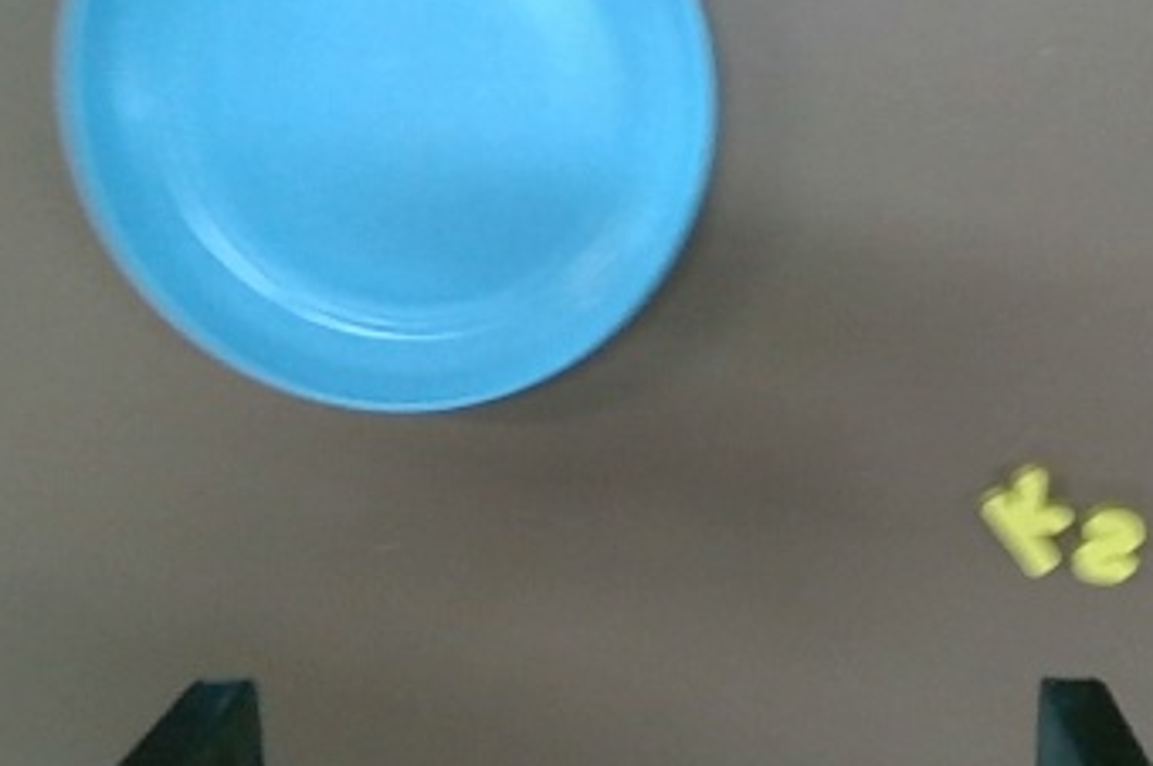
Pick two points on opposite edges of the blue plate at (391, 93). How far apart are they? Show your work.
Real size ≈ 19.9 cm
Opposite edges: (59, 86), (713, 86)
Apparent size = 713 - 59 = 654 px
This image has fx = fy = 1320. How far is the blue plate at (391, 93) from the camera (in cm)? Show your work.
Distance = focal length * real size / apparent size = 1320 * 19.9 / 654 = 40.2 cm
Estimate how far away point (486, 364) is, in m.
0.418
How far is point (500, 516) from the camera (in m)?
0.448
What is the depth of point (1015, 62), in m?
0.420
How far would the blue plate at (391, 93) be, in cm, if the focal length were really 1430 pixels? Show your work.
Distance = focal length * real size / apparent size = 1430 * 19.9 / 654 = 43.5 cm
